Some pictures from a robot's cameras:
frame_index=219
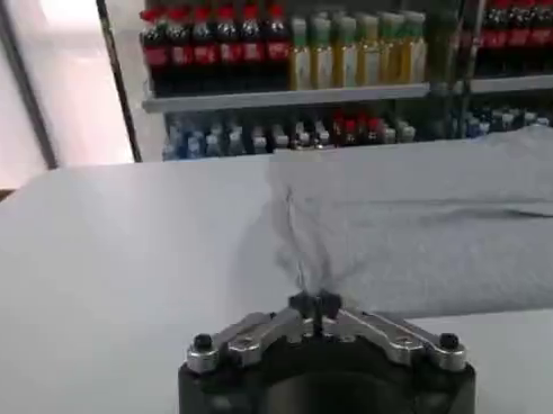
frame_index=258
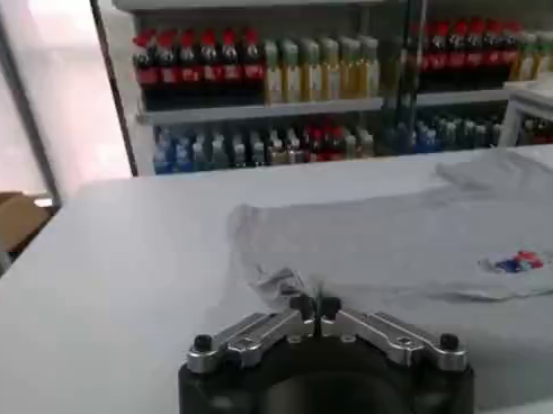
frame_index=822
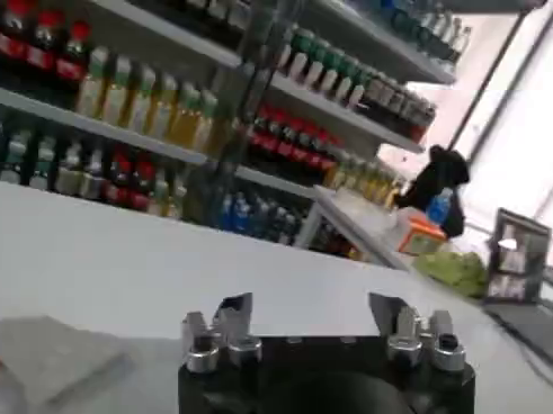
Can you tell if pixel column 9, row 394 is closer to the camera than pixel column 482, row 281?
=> yes
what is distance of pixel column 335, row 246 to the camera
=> 1.771m
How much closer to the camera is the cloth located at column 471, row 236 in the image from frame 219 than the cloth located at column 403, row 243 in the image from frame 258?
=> 0.155m
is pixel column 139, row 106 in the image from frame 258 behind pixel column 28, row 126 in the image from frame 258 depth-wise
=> no
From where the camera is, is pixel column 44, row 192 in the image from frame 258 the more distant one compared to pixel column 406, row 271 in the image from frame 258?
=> yes
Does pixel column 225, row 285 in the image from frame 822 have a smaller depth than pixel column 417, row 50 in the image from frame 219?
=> yes
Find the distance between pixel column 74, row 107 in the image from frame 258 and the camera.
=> 1.907m
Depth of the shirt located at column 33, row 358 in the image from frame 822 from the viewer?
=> 0.290m
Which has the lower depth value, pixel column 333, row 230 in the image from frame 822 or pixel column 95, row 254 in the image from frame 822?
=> pixel column 95, row 254 in the image from frame 822
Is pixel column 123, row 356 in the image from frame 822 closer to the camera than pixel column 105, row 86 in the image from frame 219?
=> yes
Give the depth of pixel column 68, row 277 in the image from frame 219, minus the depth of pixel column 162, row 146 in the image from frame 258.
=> -1.183m
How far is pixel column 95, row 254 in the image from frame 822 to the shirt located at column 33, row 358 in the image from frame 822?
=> 0.166m
